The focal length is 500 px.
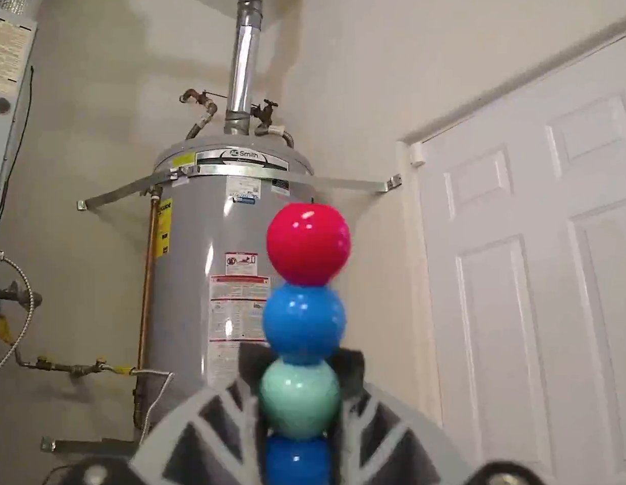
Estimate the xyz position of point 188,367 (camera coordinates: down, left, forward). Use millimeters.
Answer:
(370, 366, 1435)

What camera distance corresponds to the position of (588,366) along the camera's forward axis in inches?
45.43

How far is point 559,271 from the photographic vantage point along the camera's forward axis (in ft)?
4.153

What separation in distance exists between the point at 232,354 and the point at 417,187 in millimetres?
835

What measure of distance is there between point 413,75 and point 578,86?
25.02 inches

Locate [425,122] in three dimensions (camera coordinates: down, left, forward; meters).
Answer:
(-0.416, -0.393, 1.698)

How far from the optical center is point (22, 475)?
1464mm

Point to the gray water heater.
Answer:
(231, 267)

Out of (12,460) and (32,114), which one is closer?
(12,460)

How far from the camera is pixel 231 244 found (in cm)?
156.2

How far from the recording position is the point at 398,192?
5.651 feet

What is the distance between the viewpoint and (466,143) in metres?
1.585

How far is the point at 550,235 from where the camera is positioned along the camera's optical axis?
1303 mm

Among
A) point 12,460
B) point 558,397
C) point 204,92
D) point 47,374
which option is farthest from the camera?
point 204,92

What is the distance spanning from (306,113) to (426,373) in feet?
4.413

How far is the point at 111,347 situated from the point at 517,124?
1.573m

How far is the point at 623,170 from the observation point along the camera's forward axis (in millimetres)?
1176

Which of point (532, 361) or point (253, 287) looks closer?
point (532, 361)
